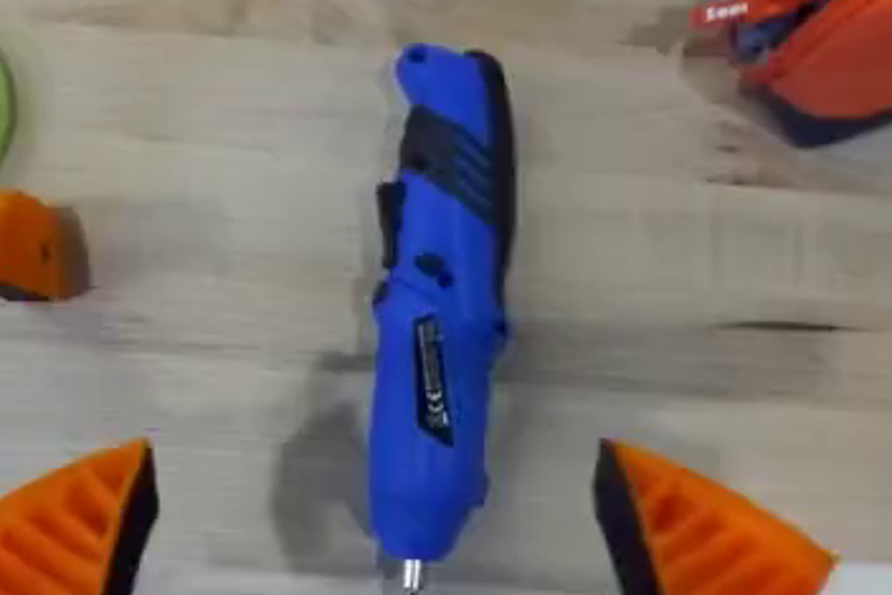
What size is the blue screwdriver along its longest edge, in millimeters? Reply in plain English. At its longest, the blue screwdriver measures roughly 199 millimeters.
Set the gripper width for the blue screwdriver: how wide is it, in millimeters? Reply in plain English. The real width of the blue screwdriver is roughly 51 millimeters.
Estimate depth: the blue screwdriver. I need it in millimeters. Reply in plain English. Along the camera's viewing axis, the blue screwdriver is 357 millimeters out.
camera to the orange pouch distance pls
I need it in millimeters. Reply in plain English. The orange pouch lies at roughly 325 millimeters from the camera.
